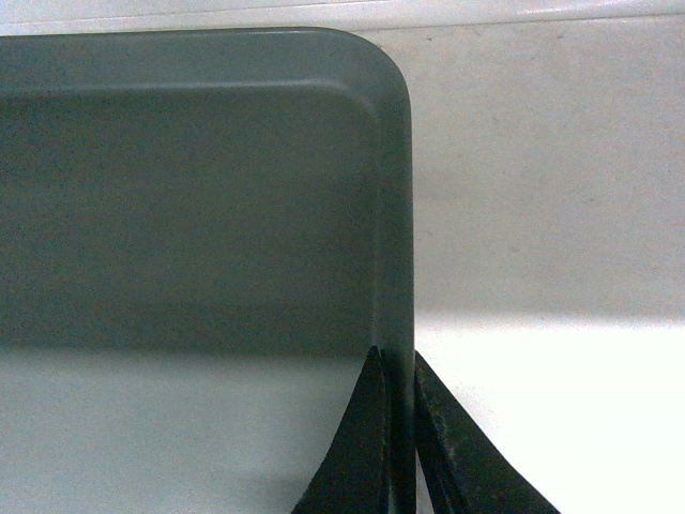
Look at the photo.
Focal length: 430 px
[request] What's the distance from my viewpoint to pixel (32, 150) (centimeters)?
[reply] about 15 centimeters
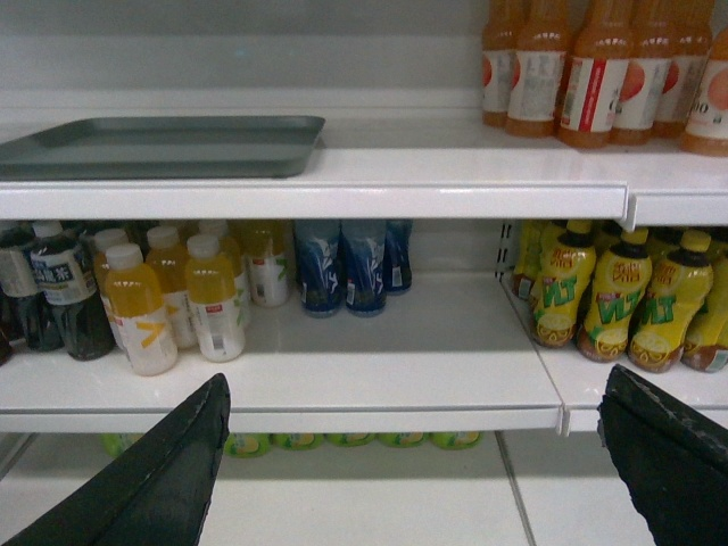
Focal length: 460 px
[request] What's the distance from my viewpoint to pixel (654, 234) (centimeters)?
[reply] about 61 centimeters
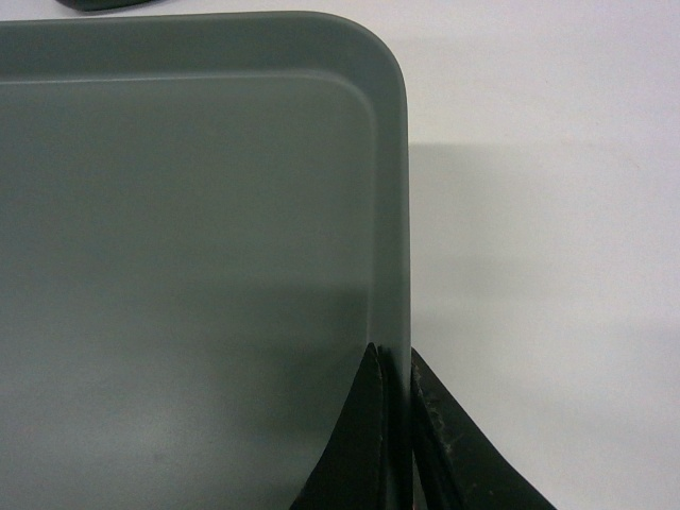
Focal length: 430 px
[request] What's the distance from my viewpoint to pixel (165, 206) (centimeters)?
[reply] about 13 centimeters
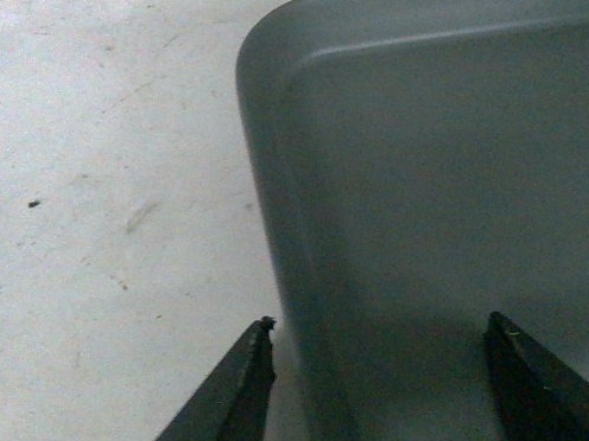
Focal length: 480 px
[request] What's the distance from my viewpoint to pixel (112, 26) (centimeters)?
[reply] about 16 centimeters
